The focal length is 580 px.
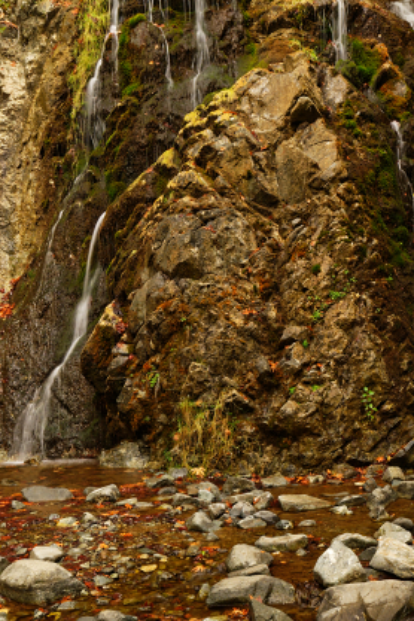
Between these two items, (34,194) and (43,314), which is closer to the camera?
(43,314)

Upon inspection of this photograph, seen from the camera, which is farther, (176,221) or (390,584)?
(176,221)

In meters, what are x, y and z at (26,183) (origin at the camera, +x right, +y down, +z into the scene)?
(-3.53, -2.28, 13.16)

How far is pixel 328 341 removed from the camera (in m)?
7.77

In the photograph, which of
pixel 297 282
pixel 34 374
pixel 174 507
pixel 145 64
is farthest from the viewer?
pixel 145 64

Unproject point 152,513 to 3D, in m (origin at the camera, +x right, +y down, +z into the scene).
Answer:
(-0.57, 2.15, 5.89)

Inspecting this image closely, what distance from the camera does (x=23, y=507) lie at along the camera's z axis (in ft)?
20.7

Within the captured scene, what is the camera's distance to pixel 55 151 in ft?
42.2

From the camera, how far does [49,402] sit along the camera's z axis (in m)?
9.66

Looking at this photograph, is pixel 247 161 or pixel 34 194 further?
pixel 34 194

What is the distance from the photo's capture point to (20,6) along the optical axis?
15.0 metres

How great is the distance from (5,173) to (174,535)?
10158 millimetres

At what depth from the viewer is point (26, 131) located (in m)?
13.8

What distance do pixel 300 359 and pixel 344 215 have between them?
89.1 inches

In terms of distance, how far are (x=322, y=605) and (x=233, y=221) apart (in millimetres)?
6147

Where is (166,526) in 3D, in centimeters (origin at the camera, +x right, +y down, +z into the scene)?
(-40, 213, 545)

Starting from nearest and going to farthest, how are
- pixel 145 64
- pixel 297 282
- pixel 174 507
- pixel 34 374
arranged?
pixel 174 507 → pixel 297 282 → pixel 34 374 → pixel 145 64

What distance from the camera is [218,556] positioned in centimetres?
463

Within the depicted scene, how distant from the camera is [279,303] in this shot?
327 inches

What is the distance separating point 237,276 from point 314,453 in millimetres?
2739

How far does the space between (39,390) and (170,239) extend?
339 cm

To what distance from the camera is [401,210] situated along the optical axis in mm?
9290

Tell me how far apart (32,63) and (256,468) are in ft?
36.0
